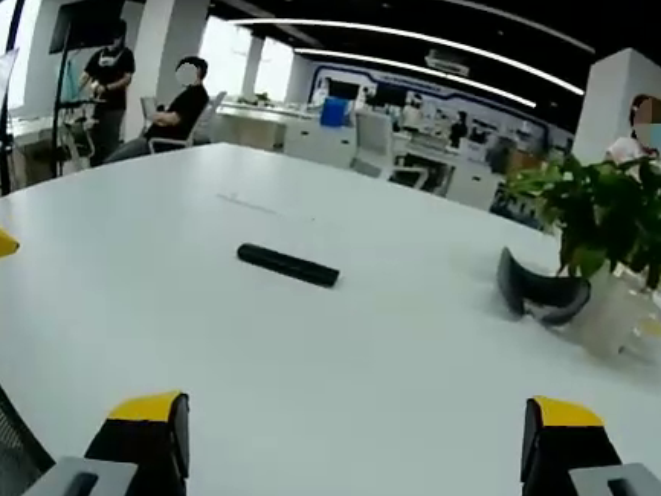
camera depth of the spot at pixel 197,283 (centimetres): 38.3
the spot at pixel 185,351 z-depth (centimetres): 27.8
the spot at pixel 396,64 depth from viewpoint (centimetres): 450.0
